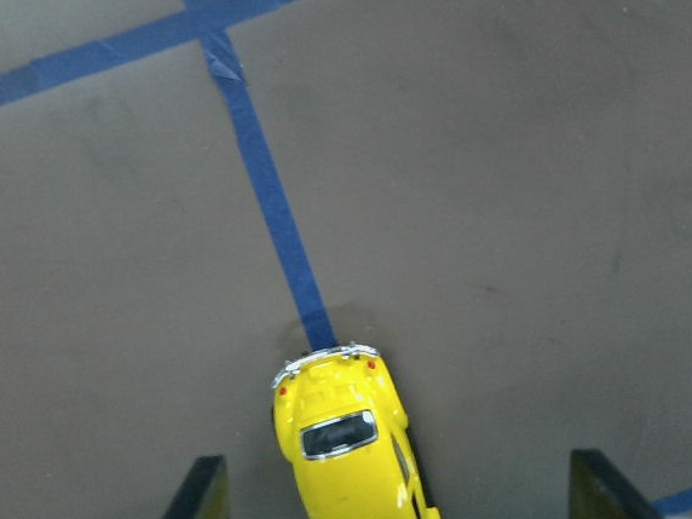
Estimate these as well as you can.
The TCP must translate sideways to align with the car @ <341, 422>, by 0.016 meters to the left.
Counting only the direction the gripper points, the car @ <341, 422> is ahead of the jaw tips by 0.030 meters.
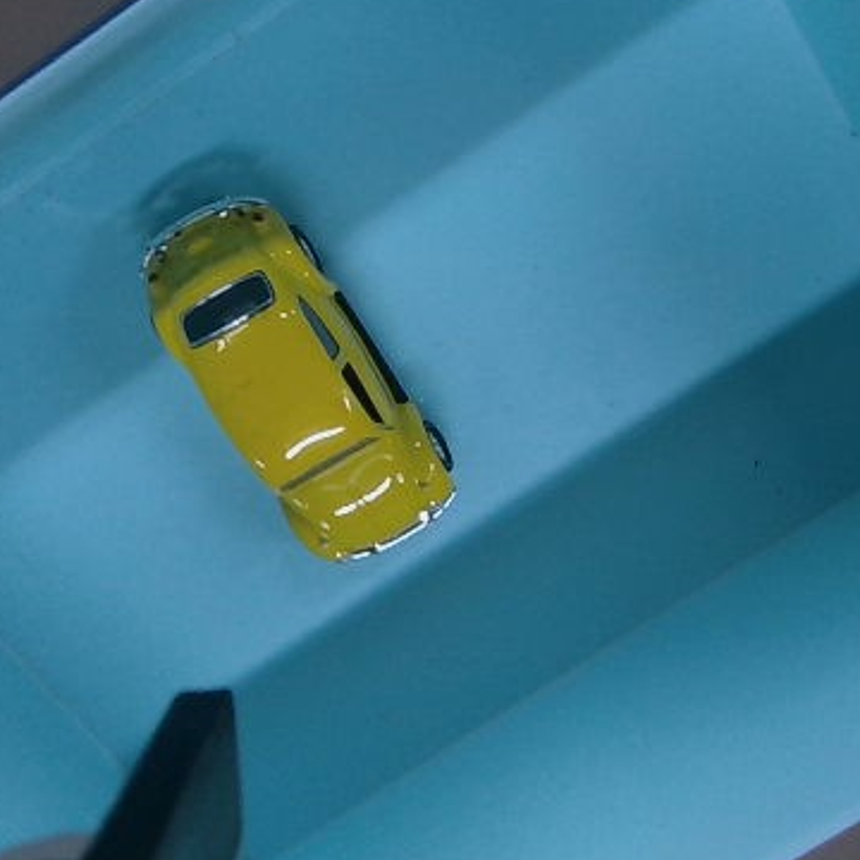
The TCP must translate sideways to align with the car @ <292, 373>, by 0.060 meters to the left.
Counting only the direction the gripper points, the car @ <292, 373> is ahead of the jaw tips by 0.117 meters.
